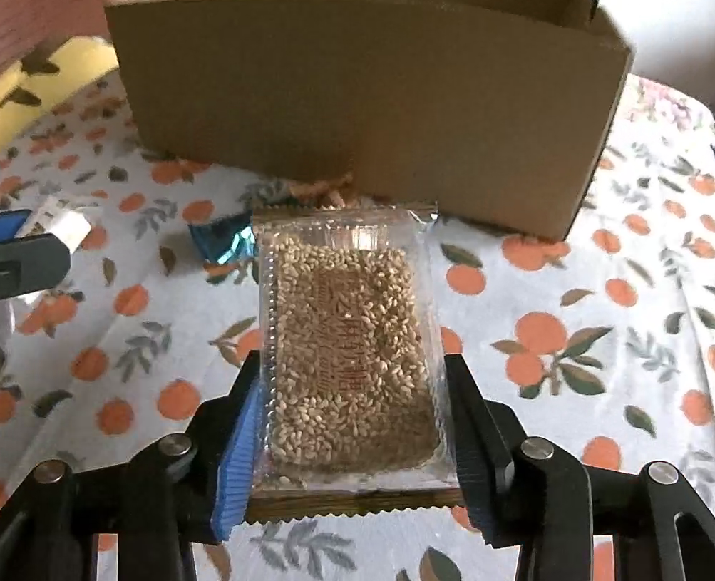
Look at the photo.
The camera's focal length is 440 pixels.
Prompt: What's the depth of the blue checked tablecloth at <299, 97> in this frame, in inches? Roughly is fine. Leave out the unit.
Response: not in frame

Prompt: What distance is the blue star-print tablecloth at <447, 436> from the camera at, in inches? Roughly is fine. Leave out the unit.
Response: not in the image

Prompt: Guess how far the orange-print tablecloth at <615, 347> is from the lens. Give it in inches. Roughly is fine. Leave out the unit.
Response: 8

